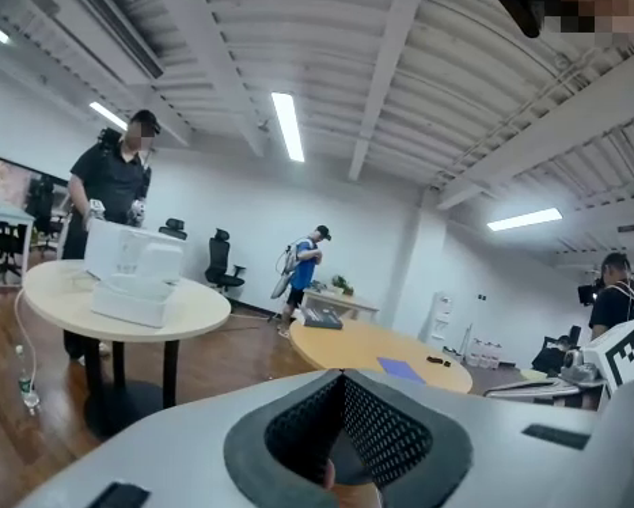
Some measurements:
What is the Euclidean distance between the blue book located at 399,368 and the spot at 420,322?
I get 115.1in.
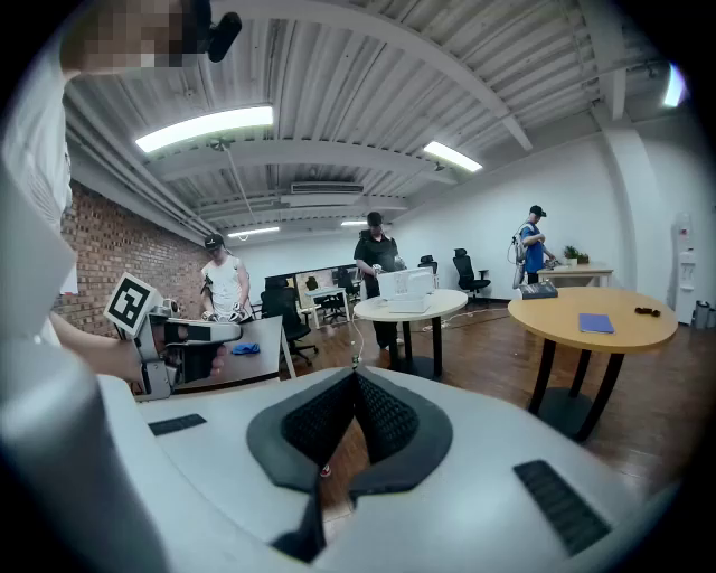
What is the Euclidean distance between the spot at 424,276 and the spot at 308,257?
I get 158.3in.
